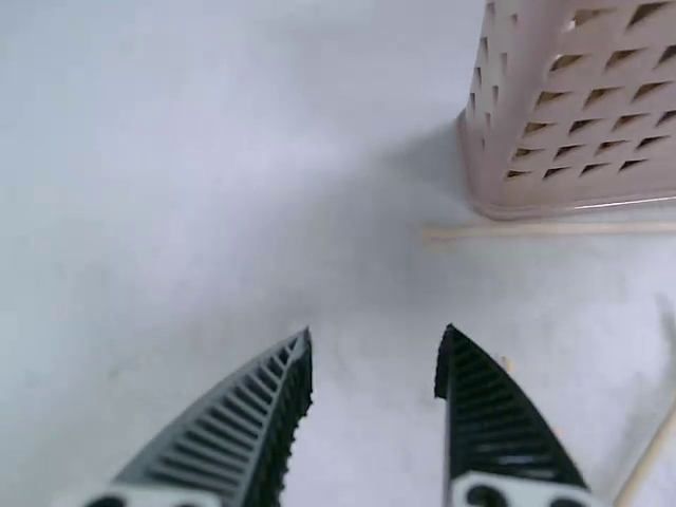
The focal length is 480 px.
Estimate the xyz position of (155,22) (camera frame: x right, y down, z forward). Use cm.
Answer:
(-11.5, -14.6, 30.0)

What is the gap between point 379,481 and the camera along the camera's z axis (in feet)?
0.610

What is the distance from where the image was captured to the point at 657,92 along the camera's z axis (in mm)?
150

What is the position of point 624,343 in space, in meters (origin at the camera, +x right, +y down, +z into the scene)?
(0.116, 0.036, 0.194)

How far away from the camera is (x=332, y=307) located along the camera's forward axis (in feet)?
0.705

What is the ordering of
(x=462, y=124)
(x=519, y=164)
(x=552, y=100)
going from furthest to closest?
(x=462, y=124)
(x=519, y=164)
(x=552, y=100)

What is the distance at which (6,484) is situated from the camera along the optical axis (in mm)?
201

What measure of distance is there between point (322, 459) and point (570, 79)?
16.1 cm

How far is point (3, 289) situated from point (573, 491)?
26.2cm

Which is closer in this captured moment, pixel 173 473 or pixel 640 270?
pixel 173 473

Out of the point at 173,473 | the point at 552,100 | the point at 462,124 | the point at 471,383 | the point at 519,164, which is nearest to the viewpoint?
the point at 173,473

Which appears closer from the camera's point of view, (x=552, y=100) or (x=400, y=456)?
(x=552, y=100)

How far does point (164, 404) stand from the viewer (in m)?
0.207

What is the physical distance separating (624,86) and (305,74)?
0.558 ft

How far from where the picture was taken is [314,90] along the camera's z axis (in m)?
0.264

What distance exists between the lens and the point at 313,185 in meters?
0.241

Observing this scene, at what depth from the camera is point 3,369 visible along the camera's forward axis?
0.729 feet

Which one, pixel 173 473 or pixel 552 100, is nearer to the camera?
pixel 173 473

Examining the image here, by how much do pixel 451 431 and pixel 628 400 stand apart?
0.442 feet

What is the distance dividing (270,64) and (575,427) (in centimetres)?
23.7

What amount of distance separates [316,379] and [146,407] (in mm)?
75

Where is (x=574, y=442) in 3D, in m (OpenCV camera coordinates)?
(0.090, 0.071, 0.183)

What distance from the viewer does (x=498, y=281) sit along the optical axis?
210 millimetres
